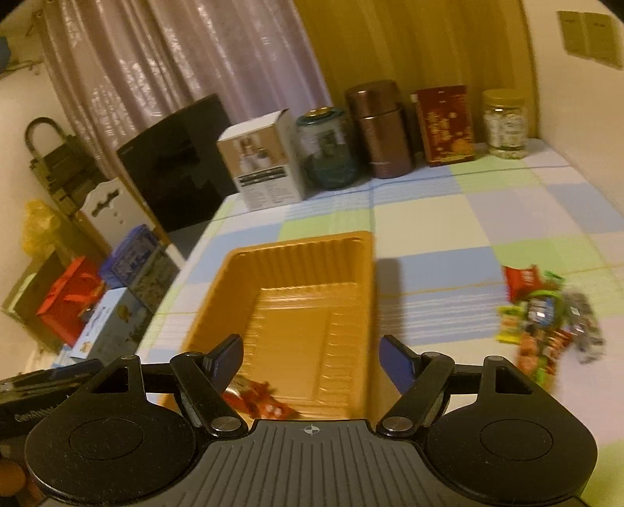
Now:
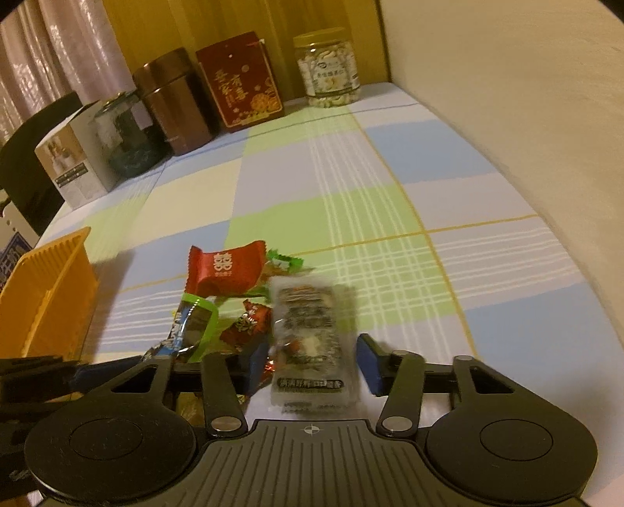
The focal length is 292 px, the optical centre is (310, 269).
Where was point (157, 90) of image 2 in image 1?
[374, 117]
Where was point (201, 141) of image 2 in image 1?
[404, 169]
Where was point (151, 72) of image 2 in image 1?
[366, 99]
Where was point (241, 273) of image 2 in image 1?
[536, 285]
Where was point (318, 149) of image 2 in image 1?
[524, 198]
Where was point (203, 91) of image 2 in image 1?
[408, 125]
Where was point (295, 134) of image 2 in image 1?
[496, 180]
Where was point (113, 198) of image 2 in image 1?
[315, 206]
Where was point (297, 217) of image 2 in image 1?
[540, 250]
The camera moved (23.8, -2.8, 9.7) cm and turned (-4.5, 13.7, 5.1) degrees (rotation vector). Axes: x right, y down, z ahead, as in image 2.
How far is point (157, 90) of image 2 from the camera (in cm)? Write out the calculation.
Same point in image 1: (374, 117)
Lens distortion: too large to triangulate
Estimated depth ≈ 37.9 cm
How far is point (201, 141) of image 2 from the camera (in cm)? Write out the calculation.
Same point in image 1: (404, 169)
Lens distortion: too large to triangulate
Estimated depth ≈ 46.5 cm
